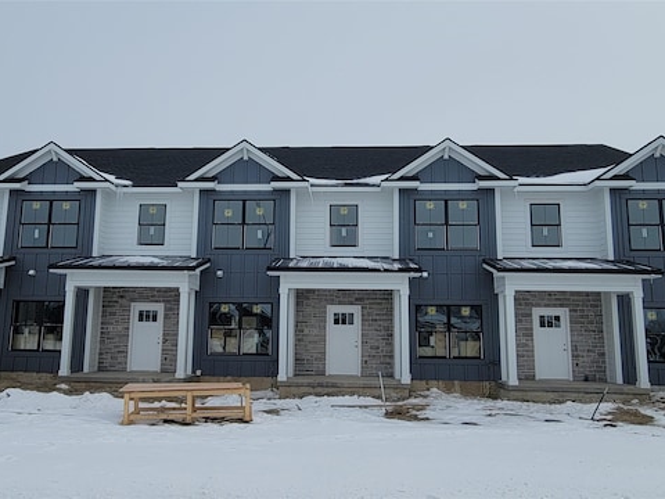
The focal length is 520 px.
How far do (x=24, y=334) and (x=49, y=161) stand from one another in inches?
206

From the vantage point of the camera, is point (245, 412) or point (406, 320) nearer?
point (245, 412)

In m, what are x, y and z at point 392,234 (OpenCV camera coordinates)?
(1.73, -0.42, 15.29)

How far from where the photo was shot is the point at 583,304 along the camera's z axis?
15.1m

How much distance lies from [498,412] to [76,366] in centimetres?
1115

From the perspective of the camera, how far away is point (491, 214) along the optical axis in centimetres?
1515

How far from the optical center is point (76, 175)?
608 inches

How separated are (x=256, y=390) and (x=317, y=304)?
2.94 metres

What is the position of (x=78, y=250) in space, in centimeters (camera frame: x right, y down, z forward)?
(-752, 2, 1510)

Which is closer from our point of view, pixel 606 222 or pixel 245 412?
pixel 245 412

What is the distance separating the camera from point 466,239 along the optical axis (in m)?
15.1

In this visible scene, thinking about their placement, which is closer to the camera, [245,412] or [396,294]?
[245,412]

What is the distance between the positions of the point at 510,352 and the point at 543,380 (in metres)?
1.76

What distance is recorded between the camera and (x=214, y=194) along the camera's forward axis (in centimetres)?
1537

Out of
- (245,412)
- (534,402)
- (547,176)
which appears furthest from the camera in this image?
(547,176)

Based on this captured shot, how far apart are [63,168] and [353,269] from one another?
374 inches

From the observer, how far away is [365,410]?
37.7 feet

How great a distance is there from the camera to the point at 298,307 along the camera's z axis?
15.1m

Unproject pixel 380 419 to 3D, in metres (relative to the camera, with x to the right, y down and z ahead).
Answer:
(0.94, 3.38, 10.52)

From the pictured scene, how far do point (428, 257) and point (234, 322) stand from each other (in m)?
5.79

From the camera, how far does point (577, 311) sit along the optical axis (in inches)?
594

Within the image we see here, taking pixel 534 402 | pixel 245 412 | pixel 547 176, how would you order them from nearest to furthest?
pixel 245 412 < pixel 534 402 < pixel 547 176

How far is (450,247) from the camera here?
15002 millimetres
